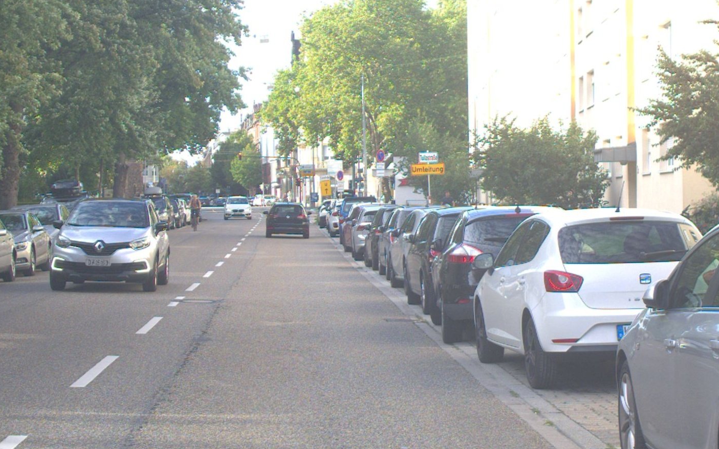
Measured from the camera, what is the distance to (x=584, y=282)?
13828mm

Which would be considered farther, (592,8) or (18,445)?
(592,8)

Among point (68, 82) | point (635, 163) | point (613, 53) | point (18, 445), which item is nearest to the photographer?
point (18, 445)

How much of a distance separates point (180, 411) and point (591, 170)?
46.3 meters

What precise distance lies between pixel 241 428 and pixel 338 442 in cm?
89

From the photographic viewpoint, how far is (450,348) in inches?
731

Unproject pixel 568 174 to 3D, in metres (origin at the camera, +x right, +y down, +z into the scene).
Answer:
(6.99, -1.66, 58.58)

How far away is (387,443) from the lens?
11.1 meters

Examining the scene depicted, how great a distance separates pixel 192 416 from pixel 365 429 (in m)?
1.33

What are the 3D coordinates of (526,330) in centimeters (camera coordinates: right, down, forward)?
(142, 89, 1494)

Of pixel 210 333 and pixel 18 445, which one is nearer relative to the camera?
pixel 18 445

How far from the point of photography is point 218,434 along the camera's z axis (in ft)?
37.5

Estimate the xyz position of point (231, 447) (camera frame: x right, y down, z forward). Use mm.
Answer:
(-800, 1375, 10896)

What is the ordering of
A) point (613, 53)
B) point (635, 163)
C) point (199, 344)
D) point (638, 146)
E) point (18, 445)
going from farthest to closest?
point (613, 53)
point (635, 163)
point (638, 146)
point (199, 344)
point (18, 445)

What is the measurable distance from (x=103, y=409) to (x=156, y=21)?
58.5m

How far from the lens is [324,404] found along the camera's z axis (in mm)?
13104

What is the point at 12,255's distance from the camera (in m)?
31.5

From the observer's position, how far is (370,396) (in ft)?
45.5

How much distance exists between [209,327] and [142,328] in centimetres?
86

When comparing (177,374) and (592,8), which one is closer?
(177,374)

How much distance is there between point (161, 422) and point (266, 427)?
2.44 ft

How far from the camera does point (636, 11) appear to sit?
57.3m

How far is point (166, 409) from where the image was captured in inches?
507
